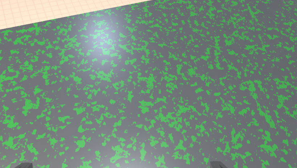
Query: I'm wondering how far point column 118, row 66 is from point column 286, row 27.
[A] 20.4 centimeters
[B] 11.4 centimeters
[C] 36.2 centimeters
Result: [C]
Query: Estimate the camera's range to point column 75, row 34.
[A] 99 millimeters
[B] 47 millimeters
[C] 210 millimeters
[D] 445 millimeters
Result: [D]
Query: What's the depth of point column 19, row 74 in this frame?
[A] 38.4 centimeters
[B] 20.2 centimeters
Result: [A]
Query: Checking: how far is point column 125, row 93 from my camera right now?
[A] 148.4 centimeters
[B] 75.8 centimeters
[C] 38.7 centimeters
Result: [C]
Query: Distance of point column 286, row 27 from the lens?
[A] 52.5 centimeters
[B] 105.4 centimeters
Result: [A]
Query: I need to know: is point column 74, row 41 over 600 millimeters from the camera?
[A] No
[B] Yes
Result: [A]
